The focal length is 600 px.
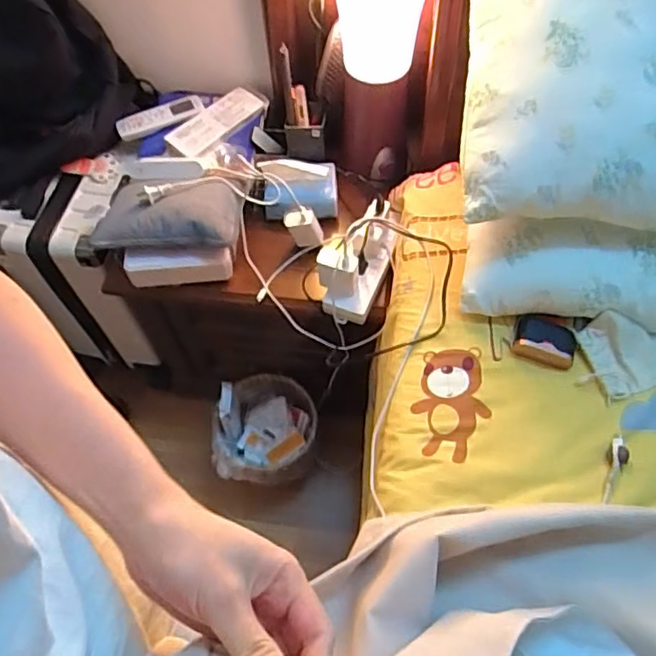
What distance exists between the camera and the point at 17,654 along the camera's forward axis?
27.4 cm

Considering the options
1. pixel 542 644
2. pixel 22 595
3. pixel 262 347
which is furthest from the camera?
pixel 262 347

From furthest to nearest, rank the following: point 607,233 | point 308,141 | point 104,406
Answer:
point 308,141 → point 607,233 → point 104,406

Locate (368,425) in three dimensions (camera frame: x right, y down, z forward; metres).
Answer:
(0.074, 0.179, 1.095)

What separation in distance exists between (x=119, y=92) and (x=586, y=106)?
2.630 feet

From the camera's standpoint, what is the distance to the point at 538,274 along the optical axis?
2.523 ft

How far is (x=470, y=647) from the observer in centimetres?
52.3

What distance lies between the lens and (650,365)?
772 mm

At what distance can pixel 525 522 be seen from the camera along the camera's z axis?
607mm

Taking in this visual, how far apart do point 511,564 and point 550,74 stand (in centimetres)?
55.1

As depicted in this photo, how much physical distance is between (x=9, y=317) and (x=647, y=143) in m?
0.68

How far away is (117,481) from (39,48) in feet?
2.91

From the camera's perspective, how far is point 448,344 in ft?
2.62

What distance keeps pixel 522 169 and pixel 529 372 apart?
260 mm

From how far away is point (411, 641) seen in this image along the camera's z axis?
0.55 metres

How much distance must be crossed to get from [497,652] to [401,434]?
0.927ft

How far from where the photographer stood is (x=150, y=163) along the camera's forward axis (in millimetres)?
994

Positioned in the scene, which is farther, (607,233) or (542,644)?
(607,233)

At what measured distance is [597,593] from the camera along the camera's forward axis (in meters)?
0.62

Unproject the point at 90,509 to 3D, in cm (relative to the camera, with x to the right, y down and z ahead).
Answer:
(-13.5, 10.3, 34.0)

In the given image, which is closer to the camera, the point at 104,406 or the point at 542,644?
the point at 104,406

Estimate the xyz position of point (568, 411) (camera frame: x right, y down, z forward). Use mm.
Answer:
(302, 104, 749)
